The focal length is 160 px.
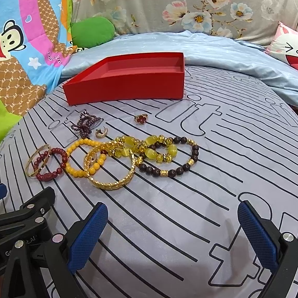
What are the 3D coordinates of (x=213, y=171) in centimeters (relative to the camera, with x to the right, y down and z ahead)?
(6.8, 2.3, 15.8)

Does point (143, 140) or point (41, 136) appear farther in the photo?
point (41, 136)

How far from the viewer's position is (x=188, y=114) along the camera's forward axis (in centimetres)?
23.8

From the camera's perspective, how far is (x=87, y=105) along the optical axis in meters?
0.30

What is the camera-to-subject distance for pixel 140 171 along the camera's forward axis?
6.68 inches

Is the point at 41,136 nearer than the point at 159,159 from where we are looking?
No

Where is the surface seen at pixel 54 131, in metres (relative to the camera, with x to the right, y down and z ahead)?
(-0.168, -0.033, 0.249)

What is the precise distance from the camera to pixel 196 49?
21.01 inches

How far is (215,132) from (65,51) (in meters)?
0.81

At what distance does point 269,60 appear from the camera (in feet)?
1.95

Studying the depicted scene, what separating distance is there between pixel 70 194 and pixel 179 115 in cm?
18.4

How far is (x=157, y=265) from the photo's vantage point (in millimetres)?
98

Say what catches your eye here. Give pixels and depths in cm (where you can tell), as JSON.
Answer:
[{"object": "light blue blanket", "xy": [224, 51], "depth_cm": 53.9}, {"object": "empty red tray", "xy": [125, 84], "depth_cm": 26.8}, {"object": "pink rabbit pillow", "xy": [297, 50]}, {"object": "dark bead bracelet", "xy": [171, 173]}, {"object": "red-stone ring", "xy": [141, 119]}, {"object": "thick gold bangle", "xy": [111, 166]}]

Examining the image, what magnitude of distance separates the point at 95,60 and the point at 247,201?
57.8cm

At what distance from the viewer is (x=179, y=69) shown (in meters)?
0.42

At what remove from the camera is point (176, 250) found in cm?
10.6

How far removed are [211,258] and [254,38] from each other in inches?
53.86
